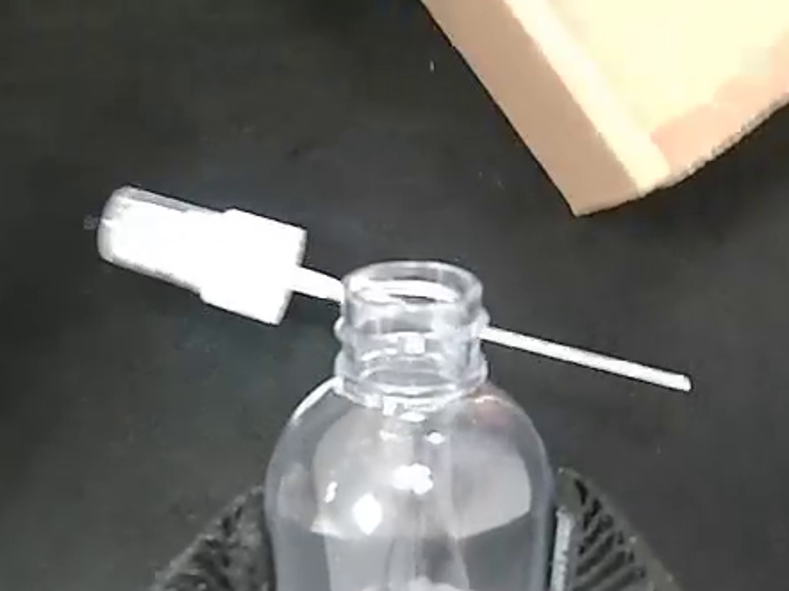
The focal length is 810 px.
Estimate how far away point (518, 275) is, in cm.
20.1
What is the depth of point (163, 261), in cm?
18.2
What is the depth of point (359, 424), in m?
0.119
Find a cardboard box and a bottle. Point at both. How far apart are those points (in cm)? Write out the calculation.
Cardboard box: at (663, 52), depth ≈ 19.6 cm
Bottle: at (409, 484), depth ≈ 11.6 cm
Difference in the image plane ≈ 11.2 cm
Depth difference = 19.6 − 11.6 = 8.0 cm
Distance = √(difference in the image plane² + depth difference²) = √(11.2² + 8.0²) = 13.8 cm
